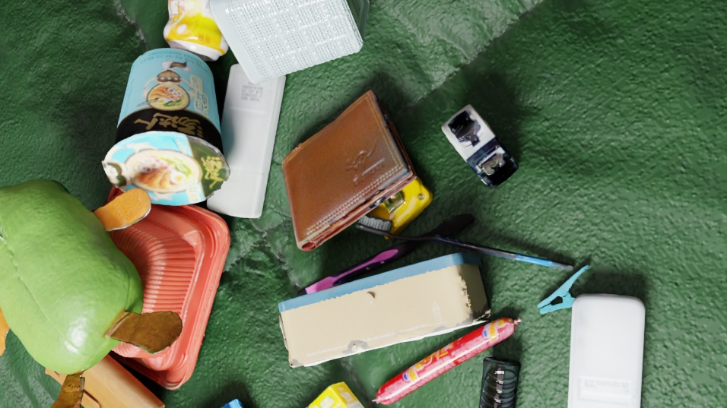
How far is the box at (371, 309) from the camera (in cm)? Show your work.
Endpoints: (282, 335), (483, 284)
True size ≈ 17.6 cm
Size in the image = √((483 - 282)² + (335 - 284)²) = 207 px
Focal length ≈ 700 px
Depth = focal length · true size / size in the image = 700 · 17.6 / 207 = 59.5 cm
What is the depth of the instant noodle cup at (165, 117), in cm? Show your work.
Endpoints: (167, 47), (167, 205)
True size ≈ 15.0 cm
Size in the image = 205 - 47 = 158 px
Depth = focal length · true size / size in the image = 700 · 15.0 / 158 = 66.5 cm
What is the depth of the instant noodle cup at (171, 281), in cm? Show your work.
Endpoints: (195, 205), (145, 376)
True size ≈ 17.8 cm
Size in the image = √((195 - 145)² + (376 - 205)²) = 178 px
Depth = focal length · true size / size in the image = 700 · 17.8 / 178 = 70.0 cm
